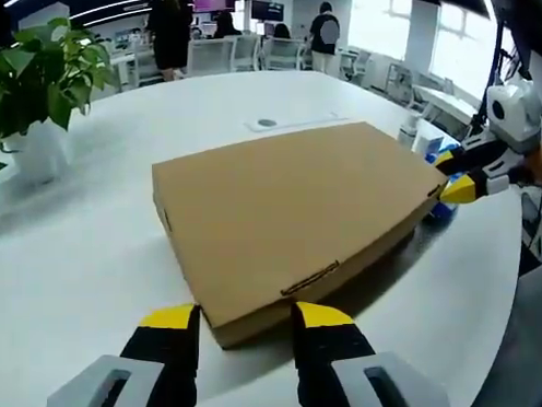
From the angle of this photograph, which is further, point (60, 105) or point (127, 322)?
point (60, 105)

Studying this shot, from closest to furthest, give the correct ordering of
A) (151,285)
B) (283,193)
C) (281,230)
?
(281,230) < (283,193) < (151,285)

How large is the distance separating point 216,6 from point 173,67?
1.300 m

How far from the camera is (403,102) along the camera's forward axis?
3875mm

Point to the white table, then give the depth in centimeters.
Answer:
[55,272], 17.3 centimeters

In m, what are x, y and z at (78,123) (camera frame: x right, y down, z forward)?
(-0.585, -0.252, 0.493)

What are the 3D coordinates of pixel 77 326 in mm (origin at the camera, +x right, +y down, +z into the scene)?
(-184, 122, 140)

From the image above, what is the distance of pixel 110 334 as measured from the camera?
14.7 cm

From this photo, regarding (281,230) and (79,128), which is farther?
(79,128)

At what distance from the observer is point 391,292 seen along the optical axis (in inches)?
8.31

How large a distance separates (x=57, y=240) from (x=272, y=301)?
30.0cm

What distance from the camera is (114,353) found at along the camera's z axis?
0.134m

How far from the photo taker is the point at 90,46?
255 mm

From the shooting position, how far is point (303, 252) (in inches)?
5.15

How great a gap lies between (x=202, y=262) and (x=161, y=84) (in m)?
0.902

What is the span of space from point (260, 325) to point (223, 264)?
4.2 centimetres

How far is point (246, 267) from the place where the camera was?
0.394 feet

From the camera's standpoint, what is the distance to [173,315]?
0.091 m
